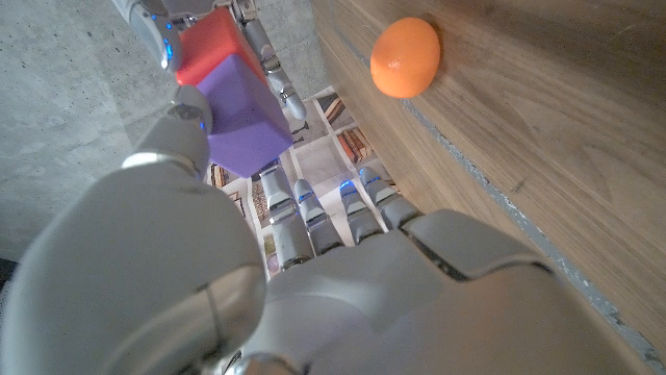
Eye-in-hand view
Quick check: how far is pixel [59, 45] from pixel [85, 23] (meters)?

0.090

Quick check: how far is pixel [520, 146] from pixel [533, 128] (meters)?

0.020

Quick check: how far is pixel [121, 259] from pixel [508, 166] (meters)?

0.285

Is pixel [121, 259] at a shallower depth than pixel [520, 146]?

Yes.

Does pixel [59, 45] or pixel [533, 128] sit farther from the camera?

pixel [59, 45]

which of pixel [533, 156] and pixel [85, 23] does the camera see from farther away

pixel [85, 23]

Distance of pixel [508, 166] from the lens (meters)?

0.228

